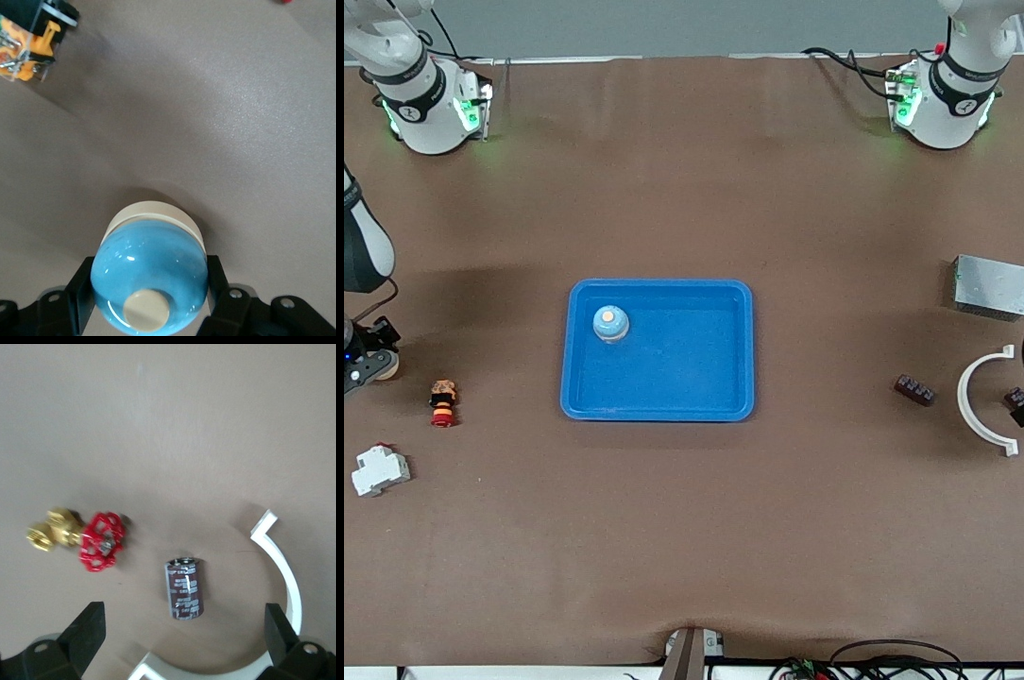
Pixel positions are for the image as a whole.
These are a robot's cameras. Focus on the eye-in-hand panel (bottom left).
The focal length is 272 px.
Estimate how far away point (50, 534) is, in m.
0.23
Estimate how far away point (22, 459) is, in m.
0.26
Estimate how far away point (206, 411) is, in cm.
23.2
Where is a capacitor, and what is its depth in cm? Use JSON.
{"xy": [184, 589], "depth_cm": 22.3}
